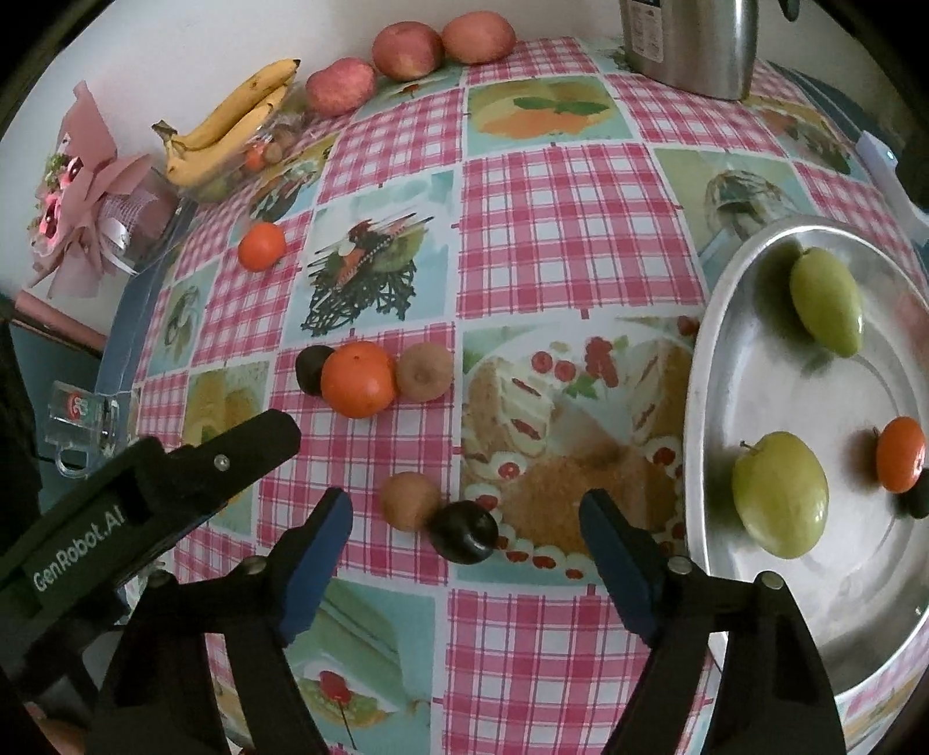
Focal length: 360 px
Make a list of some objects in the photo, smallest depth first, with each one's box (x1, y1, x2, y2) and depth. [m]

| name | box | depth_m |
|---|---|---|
| black round fruit | [426, 500, 499, 565] | 0.121 |
| brown round fruit | [379, 472, 441, 532] | 0.130 |
| brown round fruit | [396, 342, 454, 402] | 0.142 |
| black round fruit | [295, 344, 334, 397] | 0.168 |
| brown round fruit | [262, 141, 283, 165] | 0.275 |
| green fruit | [193, 175, 230, 203] | 0.299 |

